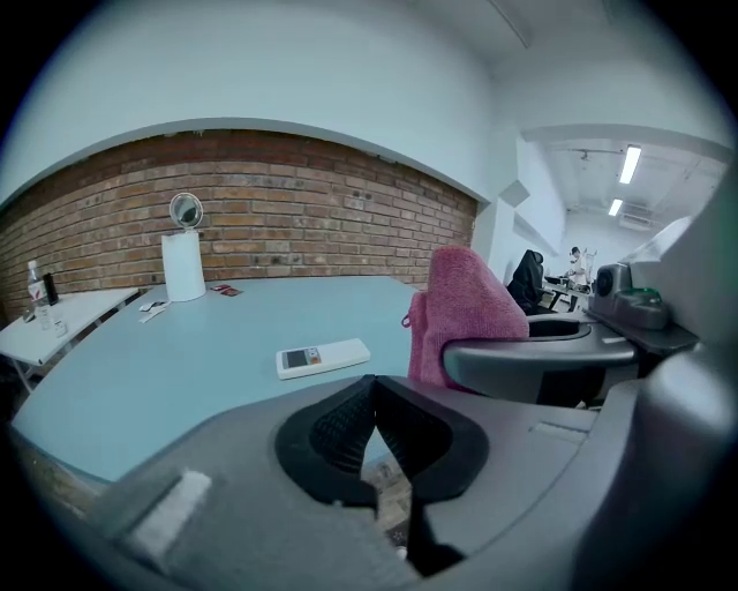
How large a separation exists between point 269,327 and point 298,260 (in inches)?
19.49

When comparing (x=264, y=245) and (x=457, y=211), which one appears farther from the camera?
(x=457, y=211)

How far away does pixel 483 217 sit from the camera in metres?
1.282

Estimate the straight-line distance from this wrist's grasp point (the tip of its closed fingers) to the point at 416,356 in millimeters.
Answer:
27

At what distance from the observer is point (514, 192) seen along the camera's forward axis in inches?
43.71

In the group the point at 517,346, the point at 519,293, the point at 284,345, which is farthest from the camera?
the point at 519,293

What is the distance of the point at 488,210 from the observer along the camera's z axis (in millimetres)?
1236

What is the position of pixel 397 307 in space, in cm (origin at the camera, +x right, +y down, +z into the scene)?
(8.0, 5.9, 58.4)

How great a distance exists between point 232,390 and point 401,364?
28.5cm

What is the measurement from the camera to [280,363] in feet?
0.810

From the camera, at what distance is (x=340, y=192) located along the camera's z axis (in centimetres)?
79.7

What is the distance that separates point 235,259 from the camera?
2.145 feet

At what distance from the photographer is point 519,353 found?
6.5 centimetres

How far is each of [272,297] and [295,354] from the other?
35.4 cm

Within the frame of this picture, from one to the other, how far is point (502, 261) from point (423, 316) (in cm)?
175.0

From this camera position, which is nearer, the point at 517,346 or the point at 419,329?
the point at 517,346

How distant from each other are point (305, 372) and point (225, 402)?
0.411 feet

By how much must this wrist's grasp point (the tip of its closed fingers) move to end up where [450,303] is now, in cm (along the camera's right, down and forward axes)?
(4.1, -4.5, -0.3)

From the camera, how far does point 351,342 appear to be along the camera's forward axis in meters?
0.331

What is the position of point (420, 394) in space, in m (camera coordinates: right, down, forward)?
(0.024, 0.054, 0.081)

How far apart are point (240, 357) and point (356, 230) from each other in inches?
30.86

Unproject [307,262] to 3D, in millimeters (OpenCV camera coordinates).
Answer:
(-324, -135, 817)

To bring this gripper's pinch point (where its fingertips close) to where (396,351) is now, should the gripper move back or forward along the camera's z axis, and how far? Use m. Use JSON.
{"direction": "forward", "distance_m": 0.240}

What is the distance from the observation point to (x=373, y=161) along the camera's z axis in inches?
32.21

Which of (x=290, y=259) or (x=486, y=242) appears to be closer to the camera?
(x=290, y=259)

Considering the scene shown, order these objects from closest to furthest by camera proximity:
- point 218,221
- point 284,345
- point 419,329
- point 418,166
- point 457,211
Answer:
1. point 419,329
2. point 284,345
3. point 218,221
4. point 418,166
5. point 457,211

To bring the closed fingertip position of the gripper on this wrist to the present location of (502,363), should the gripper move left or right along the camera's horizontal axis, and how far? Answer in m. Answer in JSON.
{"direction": "right", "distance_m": 0.054}
